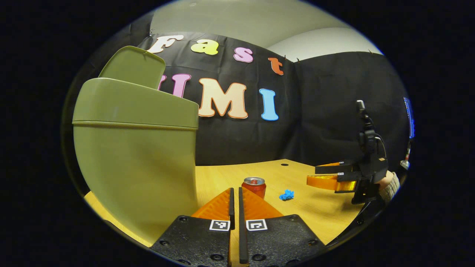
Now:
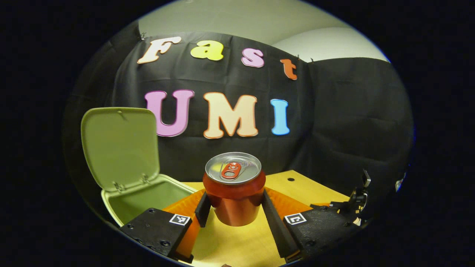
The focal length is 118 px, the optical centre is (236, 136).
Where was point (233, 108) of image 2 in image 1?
[224, 92]
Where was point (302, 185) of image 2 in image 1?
[297, 168]
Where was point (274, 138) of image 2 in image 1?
[264, 123]
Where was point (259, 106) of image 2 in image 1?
[249, 93]
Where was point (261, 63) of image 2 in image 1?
[250, 59]
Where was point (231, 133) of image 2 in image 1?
[222, 113]
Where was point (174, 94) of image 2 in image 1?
[173, 77]
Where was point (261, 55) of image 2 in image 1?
[250, 53]
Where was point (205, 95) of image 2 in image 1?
[200, 80]
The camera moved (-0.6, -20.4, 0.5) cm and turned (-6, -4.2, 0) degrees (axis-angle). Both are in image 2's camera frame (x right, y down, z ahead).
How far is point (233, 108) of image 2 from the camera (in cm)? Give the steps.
Match in image 1: (224, 92)
Lens distortion: too large to triangulate
Estimated depth ≈ 67.1 cm
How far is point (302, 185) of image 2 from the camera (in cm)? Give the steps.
Match in image 1: (297, 168)
Lens distortion: too large to triangulate
Estimated depth ≈ 62.8 cm
